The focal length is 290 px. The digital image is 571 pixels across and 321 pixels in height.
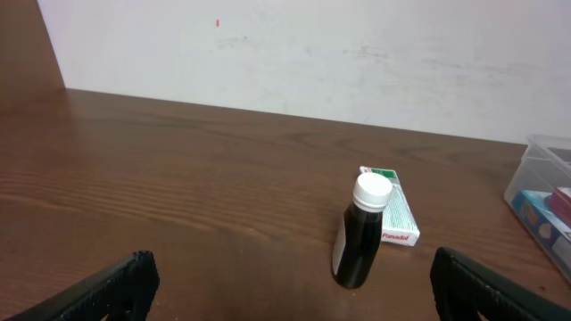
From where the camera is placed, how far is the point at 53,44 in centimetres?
59.8

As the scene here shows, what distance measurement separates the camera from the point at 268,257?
30.2cm

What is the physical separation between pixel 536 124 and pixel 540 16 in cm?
20.8

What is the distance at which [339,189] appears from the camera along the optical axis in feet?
1.353

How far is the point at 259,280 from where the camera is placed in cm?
27.7

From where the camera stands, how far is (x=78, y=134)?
19.07 inches

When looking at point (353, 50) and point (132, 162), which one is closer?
point (132, 162)

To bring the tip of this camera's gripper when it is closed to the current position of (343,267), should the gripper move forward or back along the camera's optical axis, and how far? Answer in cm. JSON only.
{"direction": "forward", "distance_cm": 17.3}

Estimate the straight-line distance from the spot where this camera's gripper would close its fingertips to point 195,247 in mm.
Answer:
238

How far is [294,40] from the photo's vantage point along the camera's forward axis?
0.539 metres

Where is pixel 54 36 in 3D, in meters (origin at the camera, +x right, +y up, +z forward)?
(-0.479, 0.257, 0.589)

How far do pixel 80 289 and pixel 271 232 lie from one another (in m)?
0.273

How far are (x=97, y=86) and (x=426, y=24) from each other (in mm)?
682

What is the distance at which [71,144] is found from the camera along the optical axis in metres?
0.456

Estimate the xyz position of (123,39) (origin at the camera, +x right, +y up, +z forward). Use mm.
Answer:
(-330, 244, 576)

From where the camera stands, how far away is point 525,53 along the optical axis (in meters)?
0.506

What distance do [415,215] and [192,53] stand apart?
49.7 centimetres

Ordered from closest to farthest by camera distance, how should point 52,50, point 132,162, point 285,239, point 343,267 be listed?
point 343,267
point 285,239
point 132,162
point 52,50

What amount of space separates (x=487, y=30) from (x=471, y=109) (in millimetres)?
145

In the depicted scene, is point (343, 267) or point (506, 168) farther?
point (506, 168)

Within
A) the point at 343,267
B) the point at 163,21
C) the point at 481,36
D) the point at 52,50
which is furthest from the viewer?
the point at 52,50

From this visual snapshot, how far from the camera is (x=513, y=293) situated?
0.209 feet

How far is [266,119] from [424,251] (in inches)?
14.99

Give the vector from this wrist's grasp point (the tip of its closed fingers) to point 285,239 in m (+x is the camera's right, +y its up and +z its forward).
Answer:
(-0.001, -0.054, 0.230)

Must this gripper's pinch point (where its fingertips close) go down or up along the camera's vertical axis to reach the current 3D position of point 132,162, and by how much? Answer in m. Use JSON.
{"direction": "up", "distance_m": 0.031}

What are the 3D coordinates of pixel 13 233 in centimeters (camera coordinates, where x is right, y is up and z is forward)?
(-28.6, -7.5, 30.0)
